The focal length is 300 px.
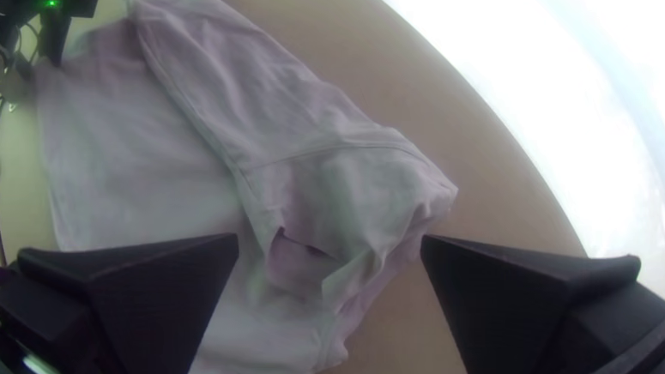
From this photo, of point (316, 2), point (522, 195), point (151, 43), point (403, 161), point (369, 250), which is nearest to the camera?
point (369, 250)

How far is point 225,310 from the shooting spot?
0.256 m

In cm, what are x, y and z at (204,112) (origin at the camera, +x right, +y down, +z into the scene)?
(-15.0, -8.5, 31.5)

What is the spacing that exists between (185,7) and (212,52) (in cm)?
11.1

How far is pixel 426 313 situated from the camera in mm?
295

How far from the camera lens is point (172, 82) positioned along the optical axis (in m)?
0.317

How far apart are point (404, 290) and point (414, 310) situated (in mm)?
26

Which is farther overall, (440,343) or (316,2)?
(316,2)

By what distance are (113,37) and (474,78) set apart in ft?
1.992

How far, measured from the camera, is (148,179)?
0.915 feet

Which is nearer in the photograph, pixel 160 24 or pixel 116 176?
pixel 116 176

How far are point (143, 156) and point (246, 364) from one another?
0.812 feet

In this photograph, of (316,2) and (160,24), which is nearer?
(160,24)

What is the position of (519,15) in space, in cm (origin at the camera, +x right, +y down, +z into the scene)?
(29.7, -26.5, 33.6)

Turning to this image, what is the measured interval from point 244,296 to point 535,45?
1.749ft

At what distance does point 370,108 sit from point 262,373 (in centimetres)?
33.2

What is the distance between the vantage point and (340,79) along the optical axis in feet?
1.242

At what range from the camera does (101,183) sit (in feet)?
0.861

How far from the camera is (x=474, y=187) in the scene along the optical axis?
14.18 inches

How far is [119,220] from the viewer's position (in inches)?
10.12

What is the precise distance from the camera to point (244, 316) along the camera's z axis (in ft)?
0.835

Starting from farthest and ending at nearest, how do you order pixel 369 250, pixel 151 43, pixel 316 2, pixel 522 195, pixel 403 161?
1. pixel 316 2
2. pixel 522 195
3. pixel 151 43
4. pixel 403 161
5. pixel 369 250

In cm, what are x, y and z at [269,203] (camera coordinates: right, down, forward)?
(-5.9, 1.6, 27.5)
